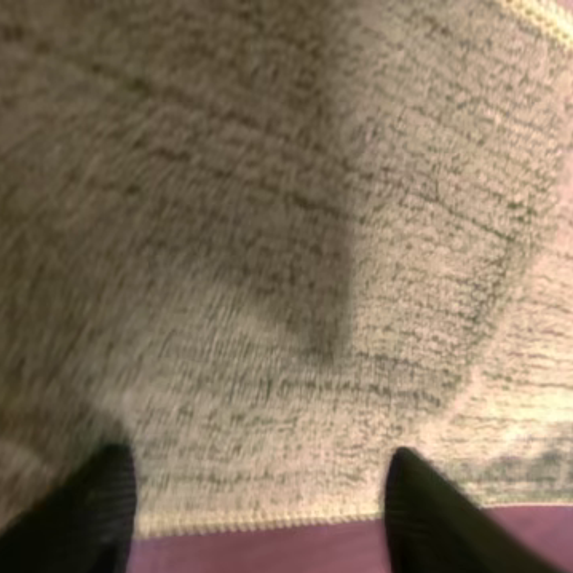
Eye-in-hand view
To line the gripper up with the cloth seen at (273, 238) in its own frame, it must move 3.8cm up.
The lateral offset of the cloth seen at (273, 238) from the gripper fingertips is 0.4cm to the right.
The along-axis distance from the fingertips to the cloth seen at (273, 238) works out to 2.0cm.
